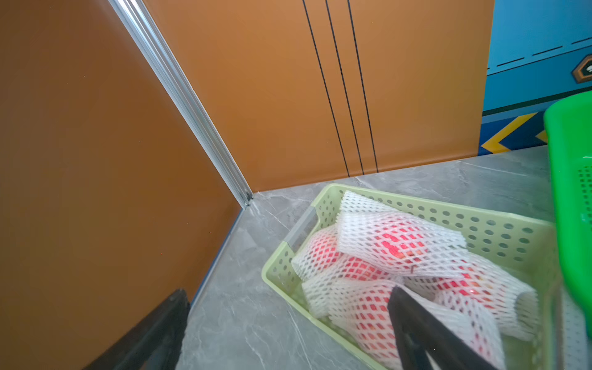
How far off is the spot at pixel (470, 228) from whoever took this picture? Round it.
Around 0.28 metres.
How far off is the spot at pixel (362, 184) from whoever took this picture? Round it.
Around 0.50 metres.
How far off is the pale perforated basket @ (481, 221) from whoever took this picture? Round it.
Around 0.26 metres.
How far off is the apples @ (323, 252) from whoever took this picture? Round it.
Around 0.32 metres.
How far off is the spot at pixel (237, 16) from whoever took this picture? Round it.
Around 0.41 metres.
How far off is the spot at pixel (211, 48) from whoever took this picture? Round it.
Around 0.46 metres.
